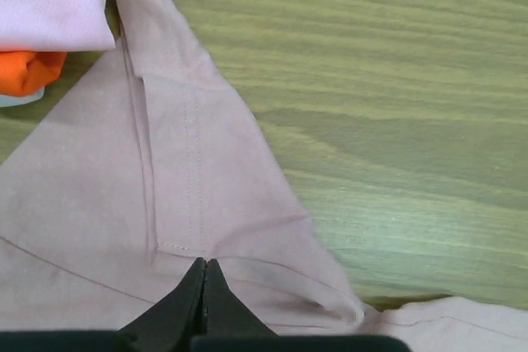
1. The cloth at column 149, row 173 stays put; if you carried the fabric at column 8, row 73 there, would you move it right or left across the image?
Right.
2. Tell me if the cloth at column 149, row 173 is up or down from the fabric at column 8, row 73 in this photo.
Down.
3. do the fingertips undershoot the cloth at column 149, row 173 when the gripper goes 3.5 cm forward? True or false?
True.
